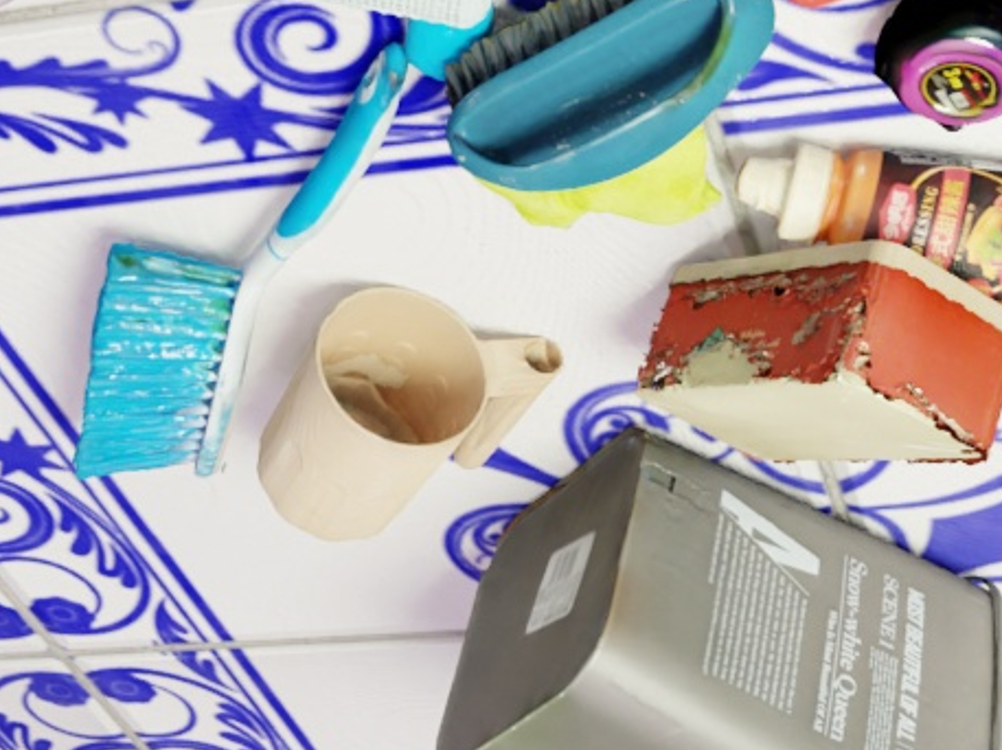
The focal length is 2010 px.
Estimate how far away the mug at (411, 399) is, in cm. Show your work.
Opposite edges: (450, 308), (326, 541)
Real span across the line of sight: about 12.6 cm
Apparent span = sqrt((450 - 326)^2 + (541 - 308)^2) = 264 px
Distance from the camera = focal length * real span / apparent span = 2010 * 12.6 / 264 = 95.9 cm
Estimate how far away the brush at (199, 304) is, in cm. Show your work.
Opposite edges: (387, 46), (171, 469)
Real span across the line of sight: about 21.5 cm
Apparent span = sqrt((387 - 171)^2 + (469 - 46)^2) = 475 px
Distance from the camera = focal length * real span / apparent span = 2010 * 21.5 / 475 = 91.0 cm
